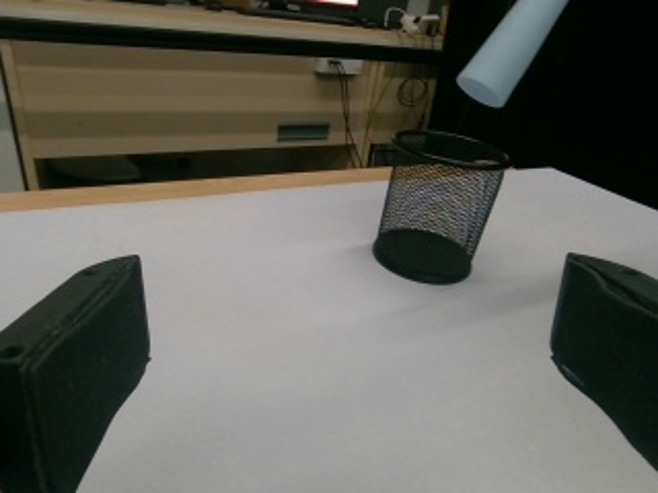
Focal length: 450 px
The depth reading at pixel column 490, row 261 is 396 mm.
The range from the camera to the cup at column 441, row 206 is 324 mm.
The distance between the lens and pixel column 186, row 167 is 1984 mm.
